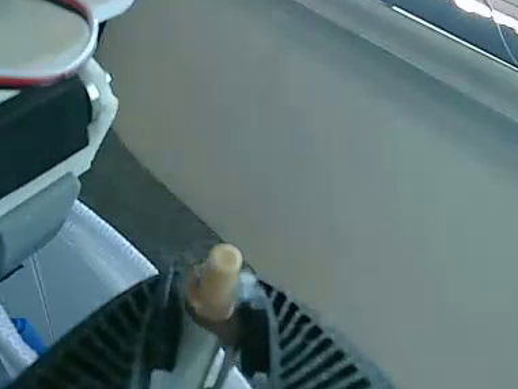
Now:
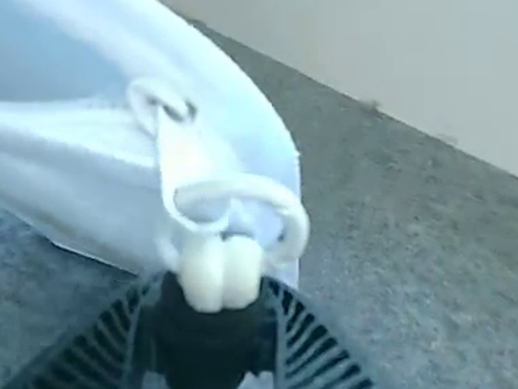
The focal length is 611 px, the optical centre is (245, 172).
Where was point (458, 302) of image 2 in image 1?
out of view
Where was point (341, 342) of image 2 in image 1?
on the gripper
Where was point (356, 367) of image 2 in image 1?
on the gripper
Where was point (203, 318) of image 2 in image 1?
moved
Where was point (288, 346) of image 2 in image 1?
on the gripper
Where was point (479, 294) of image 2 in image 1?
out of view
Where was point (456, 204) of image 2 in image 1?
out of view
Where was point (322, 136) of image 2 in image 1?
hidden
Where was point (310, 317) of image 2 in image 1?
on the gripper
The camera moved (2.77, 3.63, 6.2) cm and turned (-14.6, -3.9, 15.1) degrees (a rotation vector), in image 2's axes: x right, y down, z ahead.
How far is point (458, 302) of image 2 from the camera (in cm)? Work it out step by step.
In image 1: out of view, so can't triangulate
Depth by eye ~ 30.6 cm
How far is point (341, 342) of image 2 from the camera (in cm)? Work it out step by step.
In image 1: it moves with the camera, so can't triangulate
Depth by eye ~ 10.3 cm
